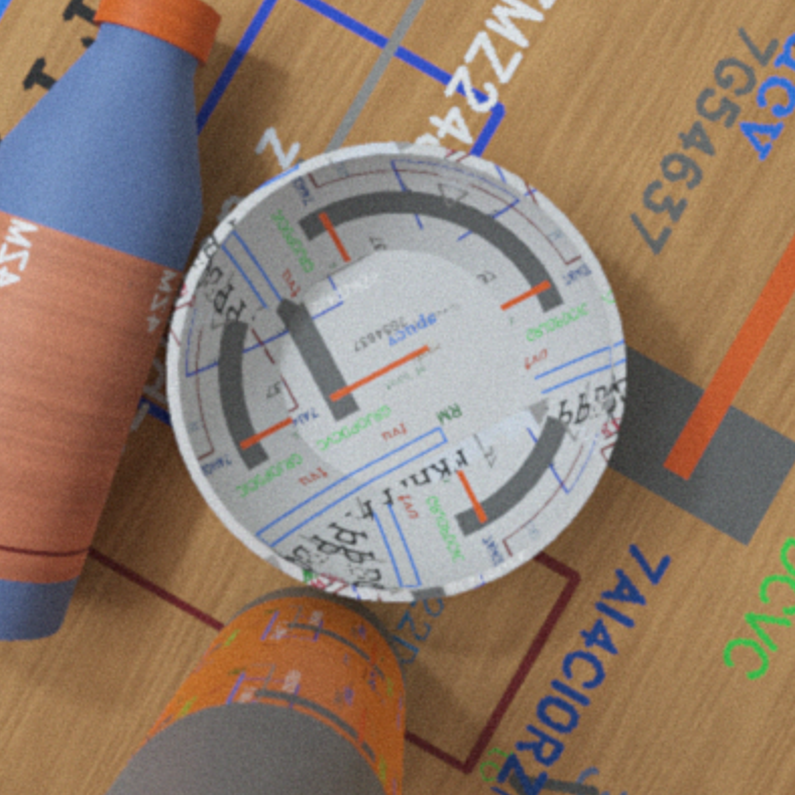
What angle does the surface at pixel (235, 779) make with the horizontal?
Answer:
67 degrees
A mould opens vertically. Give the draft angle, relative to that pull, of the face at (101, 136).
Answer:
66 degrees
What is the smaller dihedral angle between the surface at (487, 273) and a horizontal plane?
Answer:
49 degrees
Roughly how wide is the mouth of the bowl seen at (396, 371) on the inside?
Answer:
10.9 cm
